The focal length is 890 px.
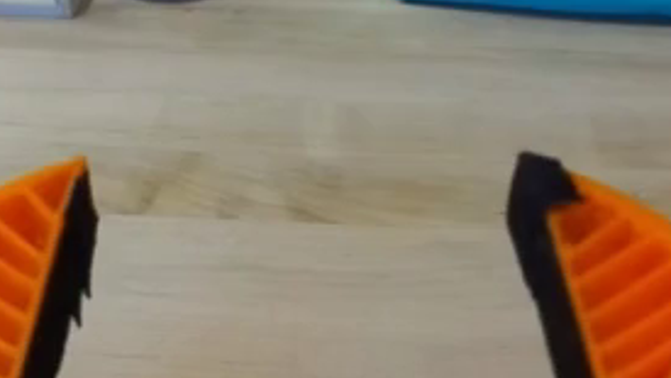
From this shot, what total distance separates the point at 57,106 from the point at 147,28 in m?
0.085

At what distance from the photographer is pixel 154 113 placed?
0.457 metres

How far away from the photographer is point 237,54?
1.635 ft

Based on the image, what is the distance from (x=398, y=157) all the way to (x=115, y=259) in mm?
144

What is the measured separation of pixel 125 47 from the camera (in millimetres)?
499

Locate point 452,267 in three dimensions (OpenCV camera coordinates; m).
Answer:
(0.049, 0.033, 0.385)

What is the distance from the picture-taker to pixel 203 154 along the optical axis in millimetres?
433

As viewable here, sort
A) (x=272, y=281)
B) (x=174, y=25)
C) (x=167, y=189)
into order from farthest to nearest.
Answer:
(x=174, y=25) > (x=167, y=189) > (x=272, y=281)

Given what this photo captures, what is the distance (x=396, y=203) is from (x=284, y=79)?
0.110 m

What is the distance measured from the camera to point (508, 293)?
37.6 centimetres

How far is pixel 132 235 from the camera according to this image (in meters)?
0.393

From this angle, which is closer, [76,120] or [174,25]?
[76,120]

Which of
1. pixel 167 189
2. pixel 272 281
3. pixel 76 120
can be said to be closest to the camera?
pixel 272 281

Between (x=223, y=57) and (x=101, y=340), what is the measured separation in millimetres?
200

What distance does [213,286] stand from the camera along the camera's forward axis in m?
0.372

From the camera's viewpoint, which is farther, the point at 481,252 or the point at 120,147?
the point at 120,147

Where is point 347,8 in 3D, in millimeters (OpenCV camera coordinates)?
(7, -110, 537)

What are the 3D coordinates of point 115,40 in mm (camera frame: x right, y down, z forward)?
(-127, -86, 505)

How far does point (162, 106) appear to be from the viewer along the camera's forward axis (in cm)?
46.0

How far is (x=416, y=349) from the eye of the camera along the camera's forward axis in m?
0.353

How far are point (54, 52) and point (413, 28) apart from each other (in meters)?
0.207

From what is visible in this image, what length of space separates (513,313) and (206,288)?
0.413 feet
